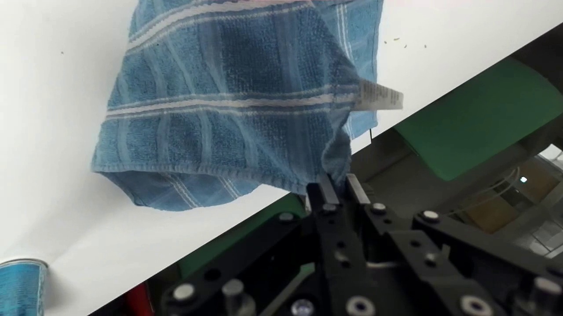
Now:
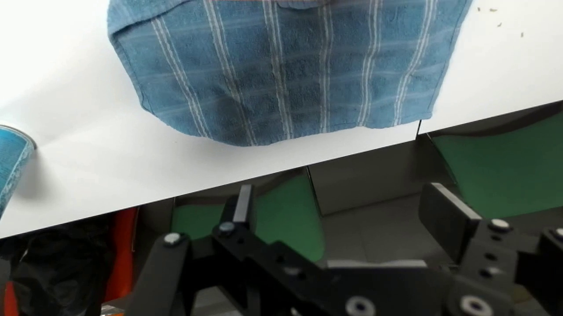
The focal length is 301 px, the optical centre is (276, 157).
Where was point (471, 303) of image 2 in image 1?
on the gripper
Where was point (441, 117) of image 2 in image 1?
[386, 121]
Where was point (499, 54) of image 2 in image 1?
[413, 64]
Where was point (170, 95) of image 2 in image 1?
[157, 186]
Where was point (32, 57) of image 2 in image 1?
[29, 199]
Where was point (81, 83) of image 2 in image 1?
[76, 203]
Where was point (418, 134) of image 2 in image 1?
[372, 138]
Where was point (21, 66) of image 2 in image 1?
[21, 210]
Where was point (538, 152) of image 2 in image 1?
[477, 107]
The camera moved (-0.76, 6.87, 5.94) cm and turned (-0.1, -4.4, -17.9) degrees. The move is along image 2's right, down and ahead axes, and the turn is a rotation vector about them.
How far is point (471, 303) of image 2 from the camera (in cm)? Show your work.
Match in image 1: it moves with the camera, so can't triangulate
Depth: about 7.0 cm
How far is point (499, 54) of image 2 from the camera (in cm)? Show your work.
Match in image 1: (413, 64)
Lens distortion: small
With the camera's turn undone = (413, 64) rotated by (0.1, 4.4, 17.9) degrees = (465, 112)
Shift in y = 112 - 54 = 58 px
Pixels from centre = 112 - 157 = -45 px
Depth = (focal length * move down - pixels from centre * move ahead) / shift = (301 * 6.87 - (-45) * 5.94) / 58 = (2067.87 - (-267.3)) / 58 = 2335.17 / 58 = 40.3 cm
